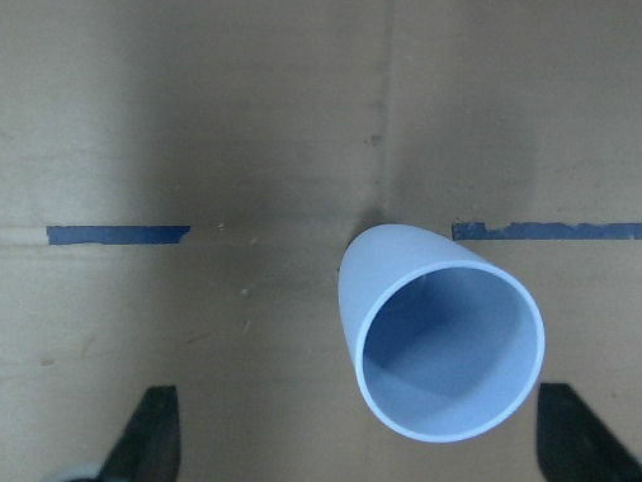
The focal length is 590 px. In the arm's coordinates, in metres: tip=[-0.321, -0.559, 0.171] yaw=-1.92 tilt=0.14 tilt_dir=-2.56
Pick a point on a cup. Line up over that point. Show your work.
Cup: pixel (443, 329)
Where the gripper would land: (302, 225)
Error right in the image ~ 0.071 m
Error up in the image ~ -0.051 m
Image right, in the arm's axes = (cos(yaw), sin(yaw)) = (cos(-1.92), sin(-1.92)) = (-0.342, -0.940)
Image up, in the arm's axes = (-sin(yaw), cos(yaw)) = (0.940, -0.342)
Move = error right * image right + error up * image up = 0.071 * (-0.342, -0.940) + (-0.051) * (0.940, -0.342) = (-0.072, -0.049) m
Target = tip + move = (-0.321, -0.559) + (-0.072, -0.049) = (-0.393, -0.608) m
Length of the move = sqrt((-0.072)**2 + (-0.049)**2) = 0.087 m
Lined up already (within 0.02 m)? 0.087 >= 0.02, so no
